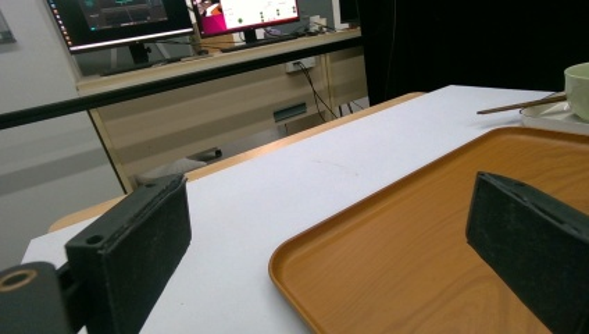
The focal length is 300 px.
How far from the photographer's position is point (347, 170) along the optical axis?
0.387 metres

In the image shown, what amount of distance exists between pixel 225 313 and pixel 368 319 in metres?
0.100

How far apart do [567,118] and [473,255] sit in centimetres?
32.6

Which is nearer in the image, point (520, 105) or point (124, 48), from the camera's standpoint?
point (520, 105)

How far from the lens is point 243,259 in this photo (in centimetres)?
26.3

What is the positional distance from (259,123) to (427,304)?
1453 millimetres

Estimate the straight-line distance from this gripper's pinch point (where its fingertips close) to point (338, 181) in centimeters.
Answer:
25.6

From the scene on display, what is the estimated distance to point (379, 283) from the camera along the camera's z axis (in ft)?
0.698

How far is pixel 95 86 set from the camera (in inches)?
45.48

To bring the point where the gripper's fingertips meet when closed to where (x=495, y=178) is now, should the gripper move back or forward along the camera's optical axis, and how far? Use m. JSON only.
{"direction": "back", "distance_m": 0.027}

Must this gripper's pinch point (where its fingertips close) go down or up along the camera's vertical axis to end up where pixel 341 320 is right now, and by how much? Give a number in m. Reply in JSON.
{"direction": "down", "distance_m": 0.092}

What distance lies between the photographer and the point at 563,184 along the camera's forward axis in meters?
0.278

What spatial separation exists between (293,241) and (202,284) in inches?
3.23

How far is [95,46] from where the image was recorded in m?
1.442

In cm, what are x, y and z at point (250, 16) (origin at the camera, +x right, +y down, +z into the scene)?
(-24.8, -85.5, 171.0)

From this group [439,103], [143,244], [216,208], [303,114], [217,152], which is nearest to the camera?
[143,244]

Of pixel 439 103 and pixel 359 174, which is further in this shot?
pixel 439 103

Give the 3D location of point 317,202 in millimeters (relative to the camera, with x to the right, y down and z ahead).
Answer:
(25, 40, 329)

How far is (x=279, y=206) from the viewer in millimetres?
334

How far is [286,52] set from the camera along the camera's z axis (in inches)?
48.26

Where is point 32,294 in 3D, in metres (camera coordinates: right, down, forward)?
(-0.043, 0.021, 0.049)

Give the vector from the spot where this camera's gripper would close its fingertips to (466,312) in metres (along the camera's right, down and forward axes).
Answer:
(0.094, 0.082, 0.069)

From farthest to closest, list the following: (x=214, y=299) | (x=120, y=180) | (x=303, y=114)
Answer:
(x=303, y=114)
(x=120, y=180)
(x=214, y=299)

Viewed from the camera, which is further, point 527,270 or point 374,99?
point 374,99

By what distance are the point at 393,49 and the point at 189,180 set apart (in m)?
1.266

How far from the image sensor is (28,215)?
1149mm

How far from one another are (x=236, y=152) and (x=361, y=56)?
1096 mm
